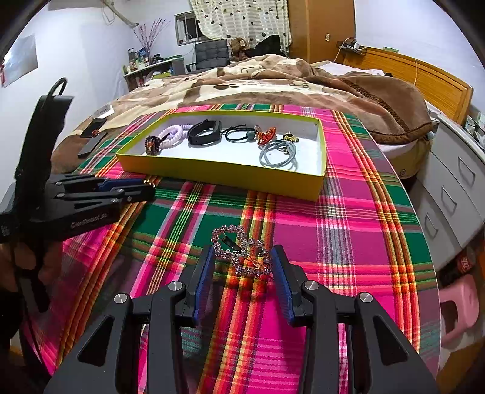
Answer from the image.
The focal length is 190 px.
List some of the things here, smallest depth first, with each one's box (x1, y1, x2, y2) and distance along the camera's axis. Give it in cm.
1. pink beaded bracelet: [211, 225, 270, 278], 12.1 cm
2. yellow shallow box: [116, 110, 326, 201], 17.8 cm
3. red hair tie: [255, 126, 276, 146], 24.9 cm
4. dark beaded bracelet: [145, 134, 169, 155], 25.1 cm
5. black cord bracelet: [222, 125, 256, 143], 26.1 cm
6. black wristband: [187, 119, 221, 145], 26.2 cm
7. white beaded bracelet: [158, 125, 192, 150], 29.9 cm
8. brown blanket: [101, 55, 432, 144], 57.7 cm
9. black office chair: [244, 35, 286, 57], 174.2 cm
10. black office chair: [186, 39, 230, 74], 185.1 cm

